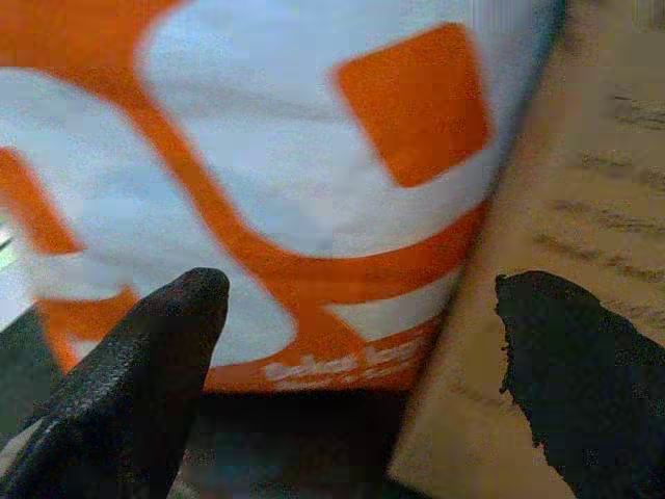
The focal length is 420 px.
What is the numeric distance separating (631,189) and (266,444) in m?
0.272

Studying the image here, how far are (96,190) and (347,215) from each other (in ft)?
0.383

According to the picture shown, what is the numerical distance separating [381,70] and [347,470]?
0.842ft

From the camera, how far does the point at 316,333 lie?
0.780 feet

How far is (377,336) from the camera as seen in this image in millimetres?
243

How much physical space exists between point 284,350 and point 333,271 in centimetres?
7.2

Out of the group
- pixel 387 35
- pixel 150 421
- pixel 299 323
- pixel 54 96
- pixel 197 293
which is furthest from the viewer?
pixel 299 323

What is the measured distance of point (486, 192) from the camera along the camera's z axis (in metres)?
0.196

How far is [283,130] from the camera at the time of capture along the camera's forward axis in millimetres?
159

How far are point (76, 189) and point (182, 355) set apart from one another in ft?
0.519

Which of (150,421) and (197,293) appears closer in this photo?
(150,421)

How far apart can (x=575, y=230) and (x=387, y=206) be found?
2.96 inches

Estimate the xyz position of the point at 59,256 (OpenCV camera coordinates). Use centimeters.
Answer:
(-14.5, 0.6, 22.5)

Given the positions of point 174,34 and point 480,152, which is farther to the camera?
point 480,152

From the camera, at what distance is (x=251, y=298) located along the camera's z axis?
0.220 meters

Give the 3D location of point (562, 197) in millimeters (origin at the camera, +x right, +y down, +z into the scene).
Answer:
(67, -14, 119)

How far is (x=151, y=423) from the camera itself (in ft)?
0.215

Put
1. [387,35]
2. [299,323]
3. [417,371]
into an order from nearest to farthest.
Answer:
[387,35] < [299,323] < [417,371]

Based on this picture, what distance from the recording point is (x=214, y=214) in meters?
0.189

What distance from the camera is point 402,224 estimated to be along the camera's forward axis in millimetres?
187

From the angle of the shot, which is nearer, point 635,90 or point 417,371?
point 635,90

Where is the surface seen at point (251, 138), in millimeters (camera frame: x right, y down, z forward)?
(-30, -41, 163)

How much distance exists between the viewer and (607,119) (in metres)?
0.104
